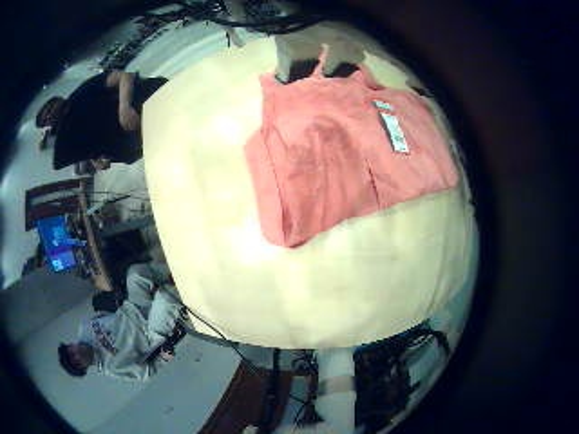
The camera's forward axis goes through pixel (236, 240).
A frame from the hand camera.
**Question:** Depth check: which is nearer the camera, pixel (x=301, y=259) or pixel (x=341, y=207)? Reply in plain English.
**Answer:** Pixel (x=341, y=207) sits closer.

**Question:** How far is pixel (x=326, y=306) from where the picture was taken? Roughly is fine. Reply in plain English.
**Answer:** Estimated at 21 cm.

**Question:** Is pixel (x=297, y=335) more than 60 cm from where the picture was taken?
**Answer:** No

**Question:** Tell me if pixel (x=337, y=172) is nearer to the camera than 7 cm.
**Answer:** No

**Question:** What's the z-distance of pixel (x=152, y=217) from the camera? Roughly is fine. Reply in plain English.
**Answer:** I'd estimate 107 cm.

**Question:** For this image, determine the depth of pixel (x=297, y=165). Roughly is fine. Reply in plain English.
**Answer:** It's roughly 11 cm from the lens.

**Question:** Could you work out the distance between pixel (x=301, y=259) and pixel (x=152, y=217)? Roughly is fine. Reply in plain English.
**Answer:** Roughly 123 cm.

